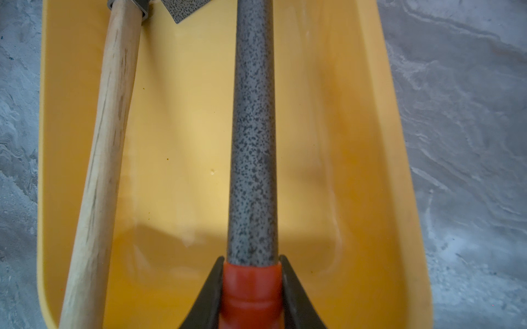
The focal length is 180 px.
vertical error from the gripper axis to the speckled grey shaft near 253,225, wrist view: 35 millimeters up
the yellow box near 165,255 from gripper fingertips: 124 millimeters
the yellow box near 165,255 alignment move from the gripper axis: 86 millimeters left / 67 millimeters down
